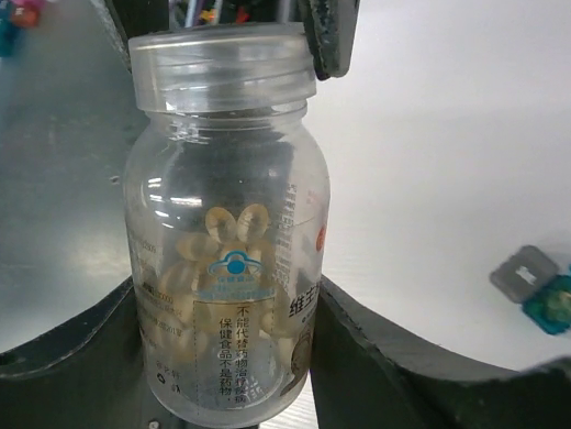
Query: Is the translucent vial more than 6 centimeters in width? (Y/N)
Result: N
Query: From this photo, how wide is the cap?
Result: ~1.5 centimeters
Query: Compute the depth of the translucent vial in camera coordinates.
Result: ~8.6 centimeters
